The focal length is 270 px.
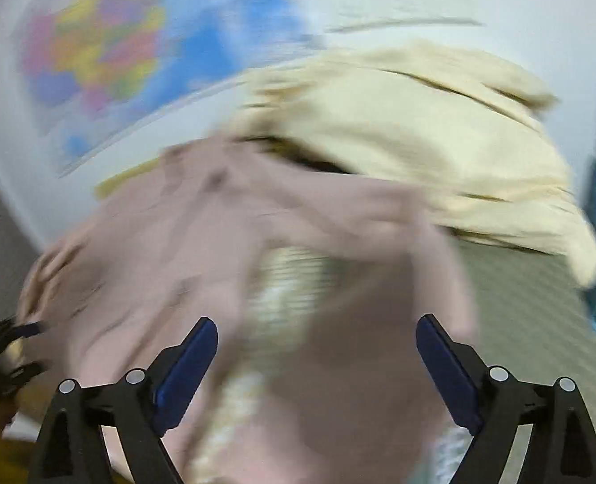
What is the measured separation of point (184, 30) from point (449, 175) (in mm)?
519

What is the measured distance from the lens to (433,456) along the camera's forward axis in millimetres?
103

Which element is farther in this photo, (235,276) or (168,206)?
(168,206)

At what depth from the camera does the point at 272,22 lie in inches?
13.97

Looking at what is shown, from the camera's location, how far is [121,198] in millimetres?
470

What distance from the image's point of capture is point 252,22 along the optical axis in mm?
357

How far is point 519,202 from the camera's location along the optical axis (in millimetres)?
164

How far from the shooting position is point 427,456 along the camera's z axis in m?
0.10

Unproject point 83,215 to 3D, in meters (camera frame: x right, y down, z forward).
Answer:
(-0.848, -0.108, 0.835)

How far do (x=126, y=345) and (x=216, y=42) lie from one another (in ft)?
1.63

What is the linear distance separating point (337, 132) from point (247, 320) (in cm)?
19.5

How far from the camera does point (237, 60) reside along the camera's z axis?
41.4 cm

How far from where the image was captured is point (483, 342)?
154 mm

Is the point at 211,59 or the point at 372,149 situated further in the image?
the point at 211,59

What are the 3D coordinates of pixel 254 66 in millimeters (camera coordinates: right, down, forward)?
(-84, -317, 421)

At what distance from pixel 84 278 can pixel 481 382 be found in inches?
20.37

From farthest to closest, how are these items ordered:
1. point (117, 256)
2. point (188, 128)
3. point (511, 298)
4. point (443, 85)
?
1. point (188, 128)
2. point (117, 256)
3. point (443, 85)
4. point (511, 298)

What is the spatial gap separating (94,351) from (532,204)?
43.9cm

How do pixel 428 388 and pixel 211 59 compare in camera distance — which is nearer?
pixel 428 388

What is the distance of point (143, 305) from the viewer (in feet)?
0.88

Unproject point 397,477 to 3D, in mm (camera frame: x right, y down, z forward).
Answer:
(52, 129, 101)

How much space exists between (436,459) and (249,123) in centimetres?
40.8

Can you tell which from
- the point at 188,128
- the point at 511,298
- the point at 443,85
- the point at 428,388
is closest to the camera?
the point at 428,388
